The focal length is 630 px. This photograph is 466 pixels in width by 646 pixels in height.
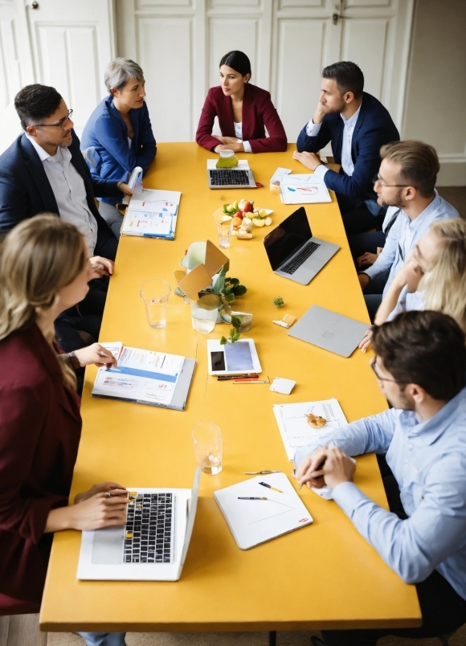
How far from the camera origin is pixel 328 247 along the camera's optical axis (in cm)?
282

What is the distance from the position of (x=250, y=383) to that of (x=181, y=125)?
3.70 metres

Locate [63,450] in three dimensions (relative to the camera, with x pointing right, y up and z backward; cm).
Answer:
(-48, -36, -177)

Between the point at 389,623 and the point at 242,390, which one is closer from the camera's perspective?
the point at 389,623

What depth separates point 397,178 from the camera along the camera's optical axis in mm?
2606

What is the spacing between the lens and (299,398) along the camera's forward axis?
6.56 ft

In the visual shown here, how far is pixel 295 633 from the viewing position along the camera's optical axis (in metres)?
2.15

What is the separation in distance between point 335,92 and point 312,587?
269cm

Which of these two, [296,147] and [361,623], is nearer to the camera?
[361,623]

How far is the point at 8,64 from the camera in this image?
4814 millimetres

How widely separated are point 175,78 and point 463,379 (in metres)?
4.20

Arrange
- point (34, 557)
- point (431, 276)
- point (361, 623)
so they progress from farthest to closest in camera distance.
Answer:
1. point (431, 276)
2. point (34, 557)
3. point (361, 623)

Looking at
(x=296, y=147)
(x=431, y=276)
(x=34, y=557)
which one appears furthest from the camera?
(x=296, y=147)

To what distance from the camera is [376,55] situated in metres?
4.91

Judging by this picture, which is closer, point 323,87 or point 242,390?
point 242,390

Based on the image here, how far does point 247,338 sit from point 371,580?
1.00 m

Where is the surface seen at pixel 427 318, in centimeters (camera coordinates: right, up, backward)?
(47, 1, -153)

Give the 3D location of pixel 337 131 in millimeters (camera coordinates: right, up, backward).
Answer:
(603, 1110, -3639)

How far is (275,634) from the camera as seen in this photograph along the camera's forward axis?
2040mm

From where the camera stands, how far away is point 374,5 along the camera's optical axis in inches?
187

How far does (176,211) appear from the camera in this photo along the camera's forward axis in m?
3.11

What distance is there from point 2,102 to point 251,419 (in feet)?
13.5

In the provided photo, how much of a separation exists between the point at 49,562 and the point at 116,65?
2689mm
